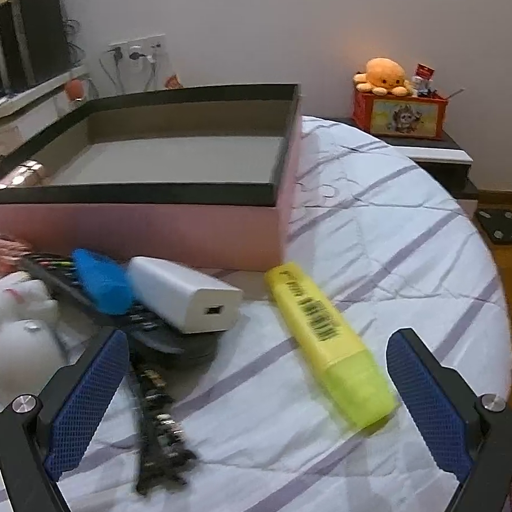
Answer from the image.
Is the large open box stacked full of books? No, it looks empty.
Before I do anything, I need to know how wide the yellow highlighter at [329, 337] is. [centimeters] 2.7 centimetres
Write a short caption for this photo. Gripper over a cluttered, cloth-covered table
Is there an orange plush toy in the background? Yes, there is.
